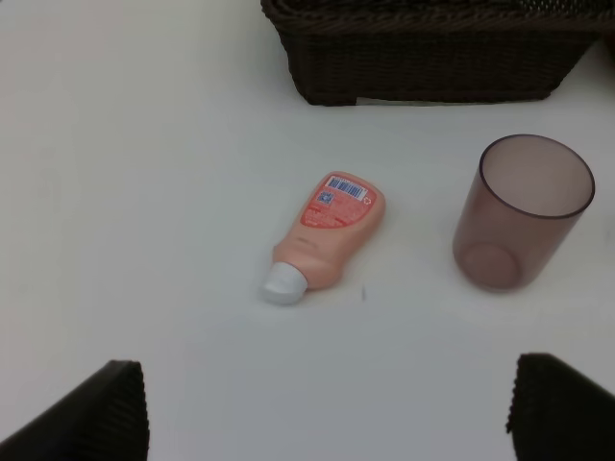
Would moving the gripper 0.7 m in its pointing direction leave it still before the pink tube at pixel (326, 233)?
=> Nope
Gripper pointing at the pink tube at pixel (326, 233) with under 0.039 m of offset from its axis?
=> Nope
